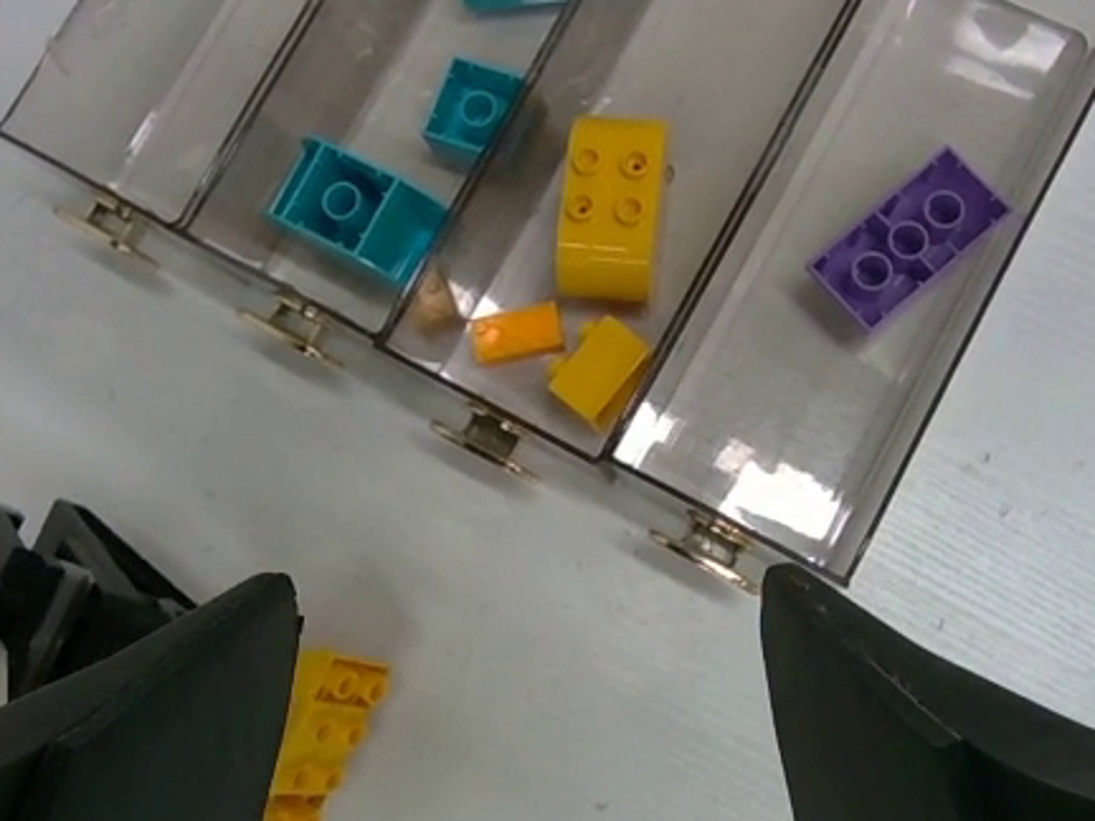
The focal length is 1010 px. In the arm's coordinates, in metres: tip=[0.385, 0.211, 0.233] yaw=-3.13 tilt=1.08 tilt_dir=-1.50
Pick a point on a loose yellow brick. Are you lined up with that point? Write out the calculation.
Loose yellow brick: pixel (325, 733)
Where the gripper would land, going straight down: (619, 631)
Error right in the picture ≈ -0.091 m
Error up in the picture ≈ -0.032 m
Picture right, in the arm's axes = (cos(yaw), sin(yaw)) = (cos(-3.13), sin(-3.13)) = (-1.000, -0.012)
Picture up, in the arm's axes = (-sin(yaw), cos(yaw)) = (0.012, -1.000)
Move = error right × picture right + error up × picture up = -0.091 × (-1.000, -0.012) + (-0.032) × (0.012, -1.000) = (0.091, 0.033) m
Target = tip + move = (0.385, 0.211) + (0.091, 0.033) = (0.476, 0.244) m
Distance to move = √(0.091² + 0.033²) = 0.097 m
Lined up (within 0.02 m)? 0.097 ≥ 0.02, so no
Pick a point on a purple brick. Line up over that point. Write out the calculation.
Purple brick: pixel (911, 236)
Where the gripper would land, going straight down: (619, 631)
Error right in the picture ≈ 0.104 m
Error up in the picture ≈ 0.129 m
Picture right, in the arm's axes = (cos(yaw), sin(yaw)) = (cos(-3.13), sin(-3.13)) = (-1.000, -0.012)
Picture up, in the arm's axes = (-sin(yaw), cos(yaw)) = (0.012, -1.000)
Move = error right × picture right + error up × picture up = 0.104 × (-1.000, -0.012) + 0.129 × (0.012, -1.000) = (-0.102, -0.130) m
Target = tip + move = (0.385, 0.211) + (-0.102, -0.130) = (0.283, 0.081) m
Distance to move = √((-0.102)² + (-0.130)²) = 0.165 m
Lined up before moving (within 0.02 m)? 0.165 ≥ 0.02, so no
